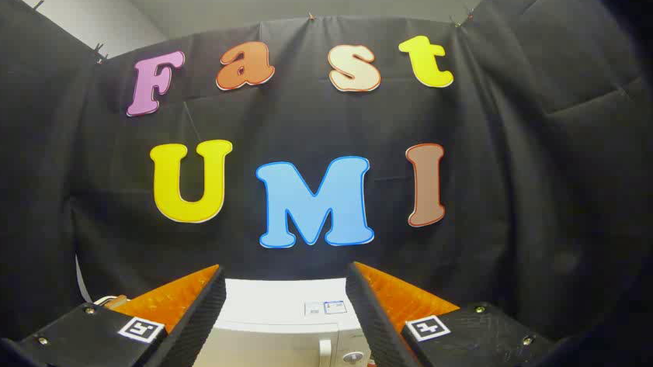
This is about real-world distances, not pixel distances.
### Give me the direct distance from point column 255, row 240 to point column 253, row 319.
Approximately 33.2 cm.

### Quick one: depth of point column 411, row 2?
About 159.1 cm.

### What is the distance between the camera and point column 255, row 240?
Around 74.2 cm.

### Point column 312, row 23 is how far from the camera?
Roughly 84.8 cm.

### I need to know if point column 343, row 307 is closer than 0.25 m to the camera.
nope

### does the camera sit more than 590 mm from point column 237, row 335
nope

